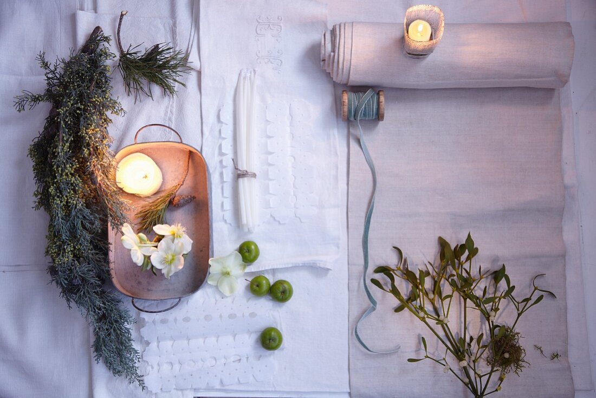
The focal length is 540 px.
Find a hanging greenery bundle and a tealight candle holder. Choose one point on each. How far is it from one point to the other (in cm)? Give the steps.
Hanging greenery bundle: pixel (83, 193), depth ≈ 81.6 cm
Tealight candle holder: pixel (435, 29), depth ≈ 84.3 cm
Gap across the image ≈ 60.0 cm
Depth gap = 84.3 - 81.6 = 2.7 cm
Distance = √(gap across the image² + depth gap²) = √(60.0² + 2.7²) = 60.1 cm
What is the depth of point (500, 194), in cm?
90.6
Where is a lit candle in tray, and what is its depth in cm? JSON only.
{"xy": [138, 174], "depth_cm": 84.1}
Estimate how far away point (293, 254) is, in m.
0.90
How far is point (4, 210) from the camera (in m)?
0.92
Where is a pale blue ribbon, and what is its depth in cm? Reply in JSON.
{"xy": [367, 220], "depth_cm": 89.8}
